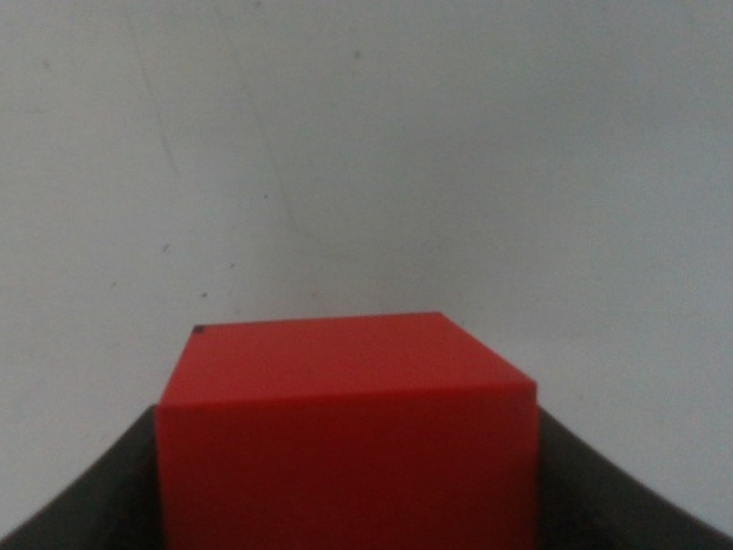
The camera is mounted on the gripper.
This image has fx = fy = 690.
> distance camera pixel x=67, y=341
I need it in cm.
17.5 centimeters
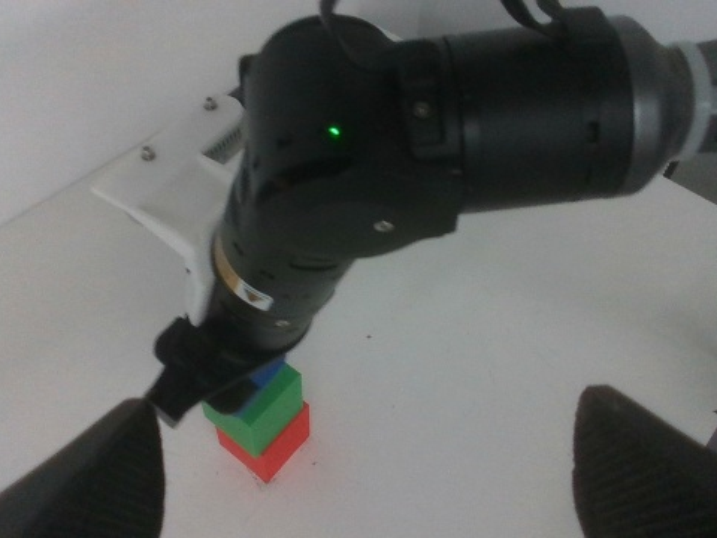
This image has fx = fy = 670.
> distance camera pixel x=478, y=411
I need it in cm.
54.6 centimeters
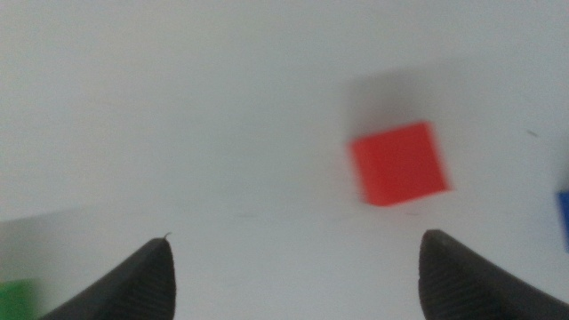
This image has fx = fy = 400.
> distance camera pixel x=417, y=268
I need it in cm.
32.2 centimeters
